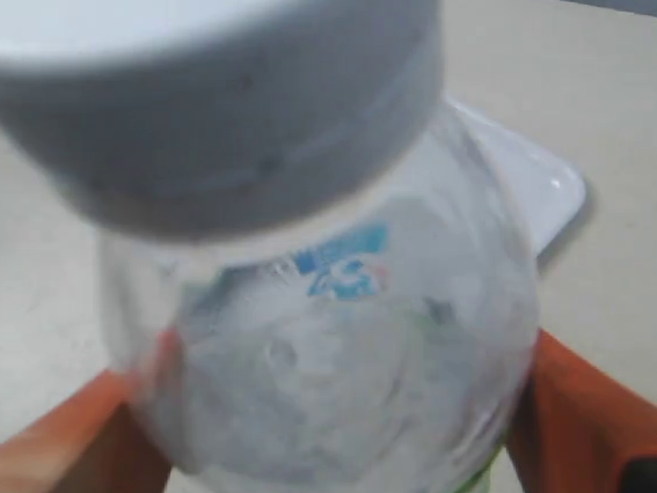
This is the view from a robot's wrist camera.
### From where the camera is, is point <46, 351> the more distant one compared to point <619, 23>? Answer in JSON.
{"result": false}

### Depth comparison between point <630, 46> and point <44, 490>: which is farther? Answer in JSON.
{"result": "point <630, 46>"}

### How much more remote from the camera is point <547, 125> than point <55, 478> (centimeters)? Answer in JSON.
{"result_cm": 36.5}

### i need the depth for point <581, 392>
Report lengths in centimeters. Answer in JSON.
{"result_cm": 8.8}

